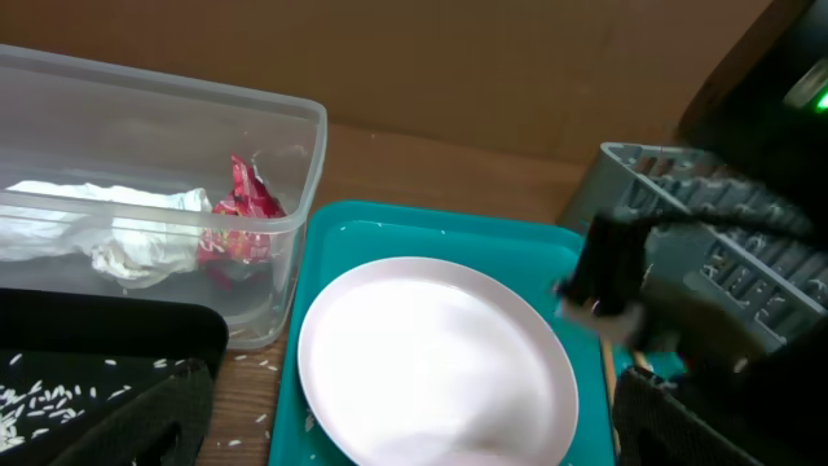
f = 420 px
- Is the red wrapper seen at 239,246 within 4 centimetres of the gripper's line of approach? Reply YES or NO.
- NO
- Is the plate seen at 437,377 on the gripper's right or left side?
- Right for the plate seen at 437,377.
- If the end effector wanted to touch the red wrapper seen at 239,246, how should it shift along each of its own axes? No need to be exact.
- Move the gripper 9 centimetres to the left, 3 centimetres down and 13 centimetres forward.
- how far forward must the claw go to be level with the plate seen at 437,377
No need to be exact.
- Roughly 14 centimetres.
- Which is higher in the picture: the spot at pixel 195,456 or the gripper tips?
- In the picture, the gripper tips appear higher than the spot at pixel 195,456.
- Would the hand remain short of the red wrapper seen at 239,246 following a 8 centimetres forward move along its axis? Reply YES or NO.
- YES
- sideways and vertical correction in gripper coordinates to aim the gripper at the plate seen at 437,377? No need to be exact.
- The in-plane displacement from the gripper axis to the plate seen at 437,377 amounts to 2 centimetres to the right and 14 centimetres down.
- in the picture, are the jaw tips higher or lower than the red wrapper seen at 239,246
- In the picture, the jaw tips appear lower than the red wrapper seen at 239,246.
